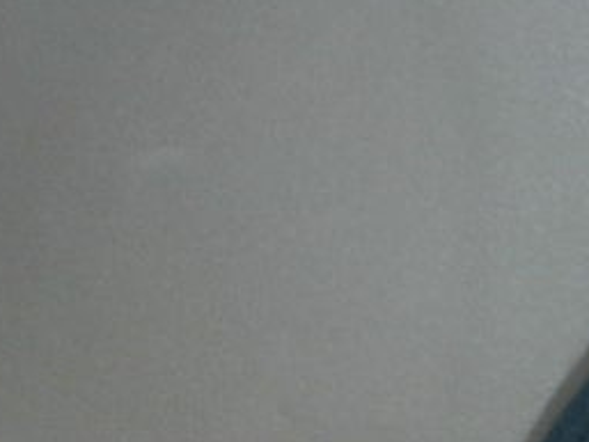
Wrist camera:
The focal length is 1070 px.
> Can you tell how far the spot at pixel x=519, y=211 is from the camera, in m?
0.171 metres
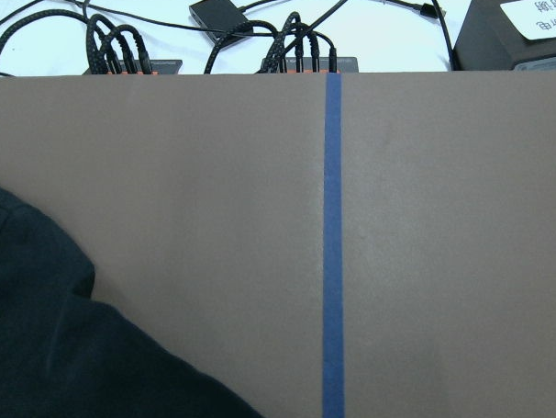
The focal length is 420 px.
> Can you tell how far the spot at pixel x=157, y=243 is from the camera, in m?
0.238 metres
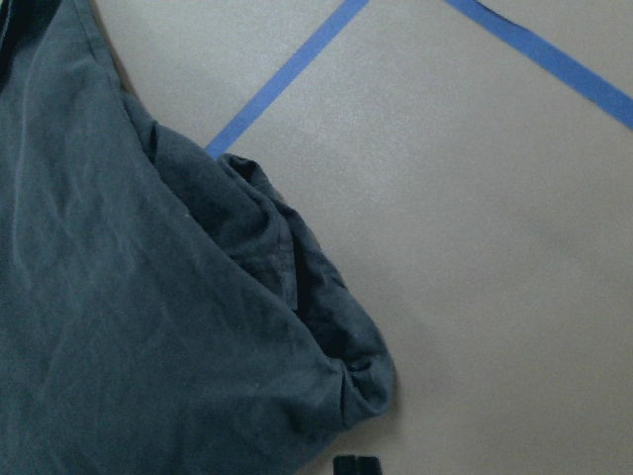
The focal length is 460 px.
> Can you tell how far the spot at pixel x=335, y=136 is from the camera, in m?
0.210 metres
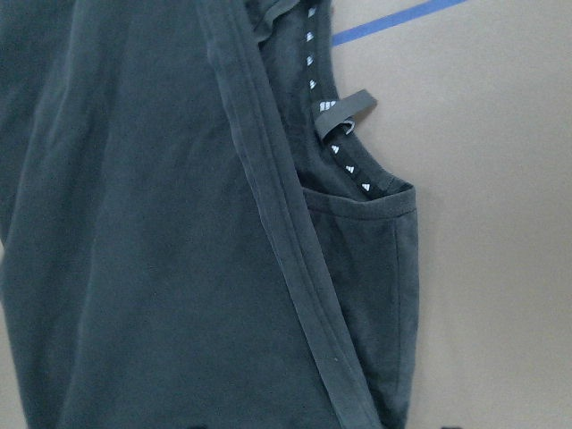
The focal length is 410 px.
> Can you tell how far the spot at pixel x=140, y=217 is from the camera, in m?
0.357 metres
